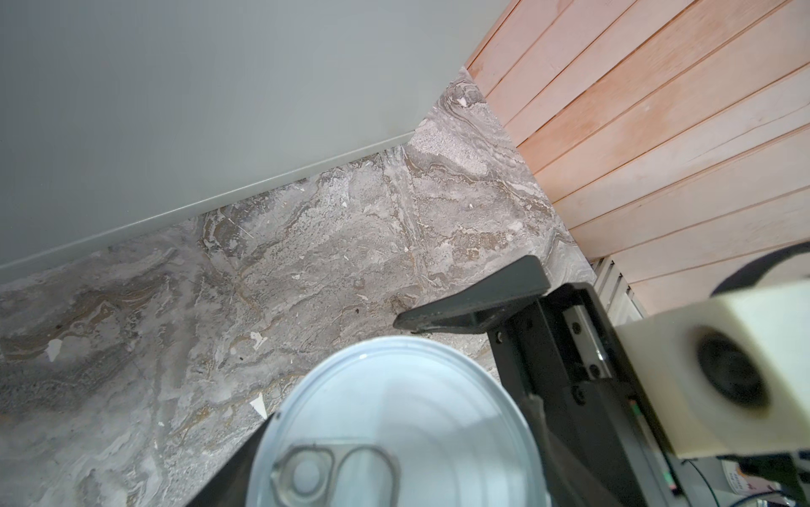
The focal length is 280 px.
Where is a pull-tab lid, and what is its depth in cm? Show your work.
Position in the image: (398, 426)
Edge pixels: (271, 421), (525, 421)
Size in the image = 525 - 271 = 254 px
Actual size ≈ 6.7 cm
Depth = focal length * actual size / size in the image = 280 * 6.7 / 254 = 7.4 cm
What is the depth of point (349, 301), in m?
0.286
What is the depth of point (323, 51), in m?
0.172
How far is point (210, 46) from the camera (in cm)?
13.1
